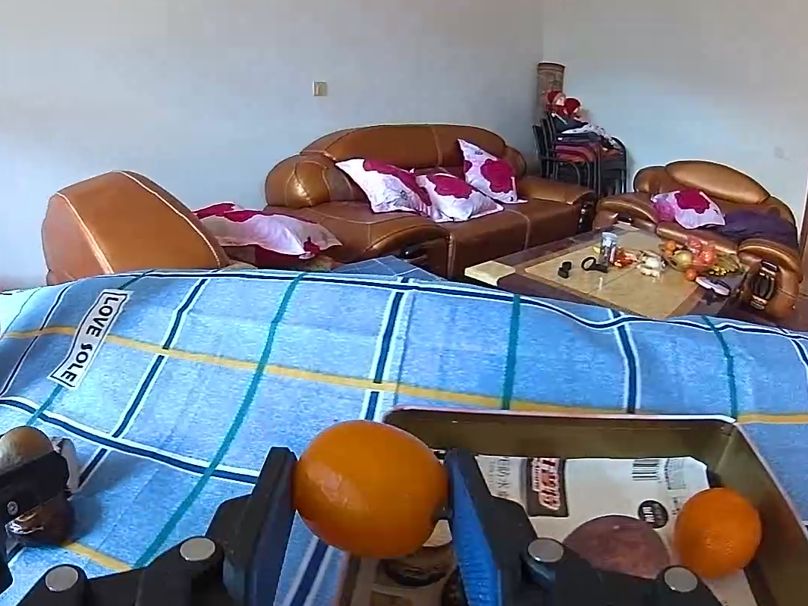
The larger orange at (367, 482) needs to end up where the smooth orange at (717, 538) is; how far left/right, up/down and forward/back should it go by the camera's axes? 156 mm right; 55 mm down; 44 mm forward.
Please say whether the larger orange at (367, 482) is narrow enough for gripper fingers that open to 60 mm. Yes.
